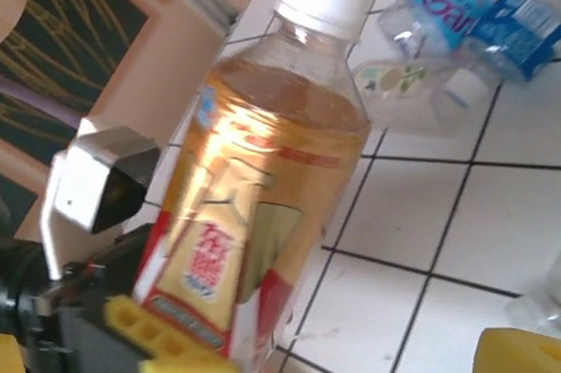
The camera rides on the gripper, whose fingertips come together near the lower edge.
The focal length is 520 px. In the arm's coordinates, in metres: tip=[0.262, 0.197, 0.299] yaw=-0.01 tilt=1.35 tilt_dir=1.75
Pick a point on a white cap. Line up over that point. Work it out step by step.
White cap: at (322, 3)
Spot straight below the gripper: below the picture
Gap right in the picture ≈ 0.026 m
Gap up in the picture ≈ 0.125 m
Picture right, in the arm's axes = (cos(yaw), sin(yaw)) = (cos(-0.01), sin(-0.01)) = (1.000, -0.010)
Picture up, in the arm's axes = (-sin(yaw), cos(yaw)) = (0.010, 1.000)
Move = gap right × picture right + gap up × picture up = 0.026 × (1.000, -0.010) + 0.125 × (0.010, 1.000) = (0.027, 0.125) m
Goal = tip + move = (0.262, 0.197) + (0.027, 0.125) = (0.289, 0.322) m
Distance to move = √(0.027² + 0.125²) = 0.128 m
Lined up already (within 0.02 m)? 0.128 ≥ 0.02, so no
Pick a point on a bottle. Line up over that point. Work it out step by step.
Bottle: at (279, 129)
Spot straight below the gripper: below the picture
Gap right in the picture ≈ -0.004 m
Gap up in the picture ≈ 0.091 m
Picture right, in the arm's axes = (cos(yaw), sin(yaw)) = (cos(-0.01), sin(-0.01)) = (1.000, -0.010)
Picture up, in the arm's axes = (-sin(yaw), cos(yaw)) = (0.010, 1.000)
Move = gap right × picture right + gap up × picture up = -0.004 × (1.000, -0.010) + 0.091 × (0.010, 1.000) = (-0.003, 0.091) m
Goal = tip + move = (0.262, 0.197) + (-0.003, 0.091) = (0.259, 0.288) m
Distance to move = √((-0.003)² + 0.091²) = 0.091 m
Lined up already (within 0.02 m)? 0.091 ≥ 0.02, so no
